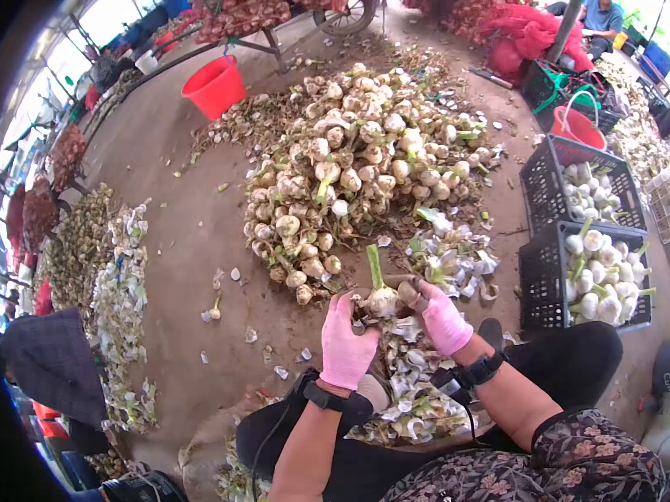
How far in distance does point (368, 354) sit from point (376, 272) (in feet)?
0.379

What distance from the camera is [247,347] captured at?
741mm

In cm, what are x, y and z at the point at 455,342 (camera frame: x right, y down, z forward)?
(15.3, 12.2, 29.4)

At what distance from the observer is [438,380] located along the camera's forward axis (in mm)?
302

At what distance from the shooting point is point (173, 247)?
904mm

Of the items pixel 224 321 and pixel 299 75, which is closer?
pixel 224 321

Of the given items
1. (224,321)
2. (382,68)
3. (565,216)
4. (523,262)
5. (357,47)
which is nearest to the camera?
(565,216)

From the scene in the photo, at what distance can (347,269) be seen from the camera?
75.7cm

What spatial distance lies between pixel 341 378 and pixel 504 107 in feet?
3.992

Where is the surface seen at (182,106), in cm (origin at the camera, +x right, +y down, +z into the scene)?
(-106.7, -94.1, 130.5)

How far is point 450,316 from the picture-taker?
0.297 m

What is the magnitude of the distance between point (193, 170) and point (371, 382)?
1.126 m

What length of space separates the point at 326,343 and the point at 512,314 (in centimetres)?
61.9

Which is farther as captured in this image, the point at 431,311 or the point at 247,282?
the point at 247,282

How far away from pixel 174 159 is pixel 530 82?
1.818m

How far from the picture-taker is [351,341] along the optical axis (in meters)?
0.313

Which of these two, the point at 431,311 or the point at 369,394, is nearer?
the point at 431,311

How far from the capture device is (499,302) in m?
0.637

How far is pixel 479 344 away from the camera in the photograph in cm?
28.7

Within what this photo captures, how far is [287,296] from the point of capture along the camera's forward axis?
30.07 inches

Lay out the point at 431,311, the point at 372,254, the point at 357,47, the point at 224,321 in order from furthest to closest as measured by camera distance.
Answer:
1. the point at 357,47
2. the point at 224,321
3. the point at 372,254
4. the point at 431,311

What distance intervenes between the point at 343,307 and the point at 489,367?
0.707 ft

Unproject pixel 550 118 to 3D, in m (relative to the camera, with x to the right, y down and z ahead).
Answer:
(0.875, -0.568, 0.677)
